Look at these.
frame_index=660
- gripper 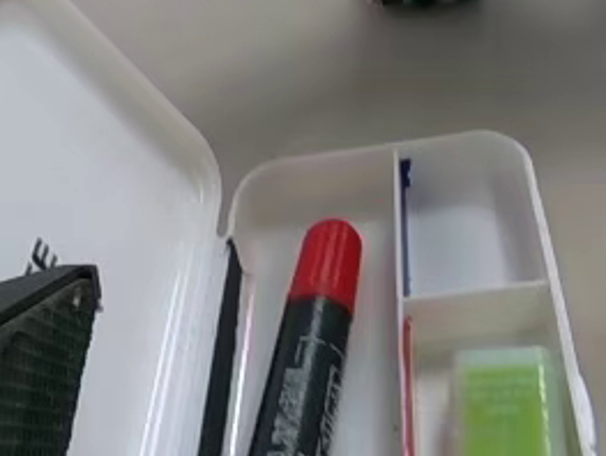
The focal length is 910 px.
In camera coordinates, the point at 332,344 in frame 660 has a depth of 21.2 cm.
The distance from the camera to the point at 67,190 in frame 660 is 20.6 cm.
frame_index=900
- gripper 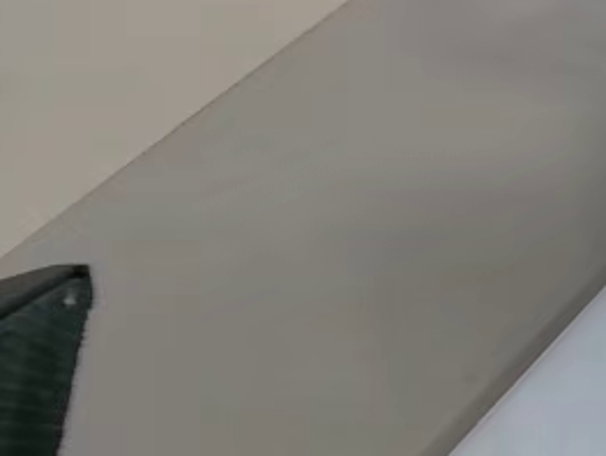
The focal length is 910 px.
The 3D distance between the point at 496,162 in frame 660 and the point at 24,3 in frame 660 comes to 12.7 cm.
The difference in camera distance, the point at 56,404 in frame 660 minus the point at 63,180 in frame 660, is -11.5 cm.
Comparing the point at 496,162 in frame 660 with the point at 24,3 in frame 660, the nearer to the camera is the point at 24,3 in frame 660.
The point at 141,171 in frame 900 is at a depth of 36.3 cm.
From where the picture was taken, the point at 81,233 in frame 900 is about 33.1 cm away.
